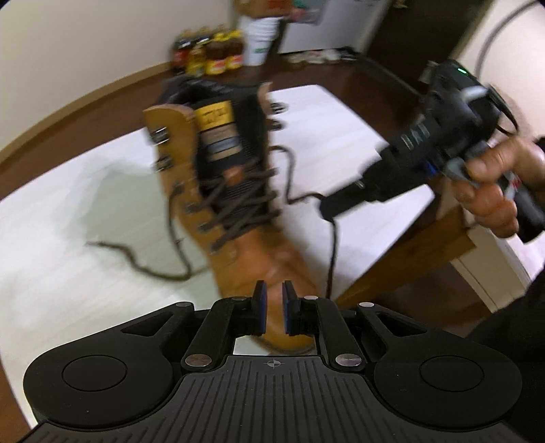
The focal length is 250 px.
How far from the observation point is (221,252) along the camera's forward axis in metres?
0.209

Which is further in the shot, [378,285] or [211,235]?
[378,285]

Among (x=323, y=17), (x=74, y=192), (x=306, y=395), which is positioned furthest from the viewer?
(x=323, y=17)

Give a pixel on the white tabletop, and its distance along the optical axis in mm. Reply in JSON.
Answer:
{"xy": [67, 258], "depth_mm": 233}

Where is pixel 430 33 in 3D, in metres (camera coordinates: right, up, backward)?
(1.829, 2.215, -1.976)

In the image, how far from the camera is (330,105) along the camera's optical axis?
0.625 m

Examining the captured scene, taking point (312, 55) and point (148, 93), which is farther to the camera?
point (312, 55)

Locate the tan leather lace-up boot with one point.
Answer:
(238, 218)

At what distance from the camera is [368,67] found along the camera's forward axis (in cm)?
268.6

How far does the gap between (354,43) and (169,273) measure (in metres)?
3.489

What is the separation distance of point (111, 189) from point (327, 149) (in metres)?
0.429

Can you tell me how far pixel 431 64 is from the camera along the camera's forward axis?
2.194 meters

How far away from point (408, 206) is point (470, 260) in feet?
0.775

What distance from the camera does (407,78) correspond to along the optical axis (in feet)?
8.452

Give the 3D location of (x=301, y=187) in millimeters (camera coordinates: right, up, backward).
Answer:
(47, 60, -464)

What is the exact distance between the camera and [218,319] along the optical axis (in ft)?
0.263

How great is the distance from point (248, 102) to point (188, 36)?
188.8 centimetres

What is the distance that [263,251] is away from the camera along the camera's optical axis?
0.715 ft

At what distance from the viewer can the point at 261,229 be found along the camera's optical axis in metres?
0.225
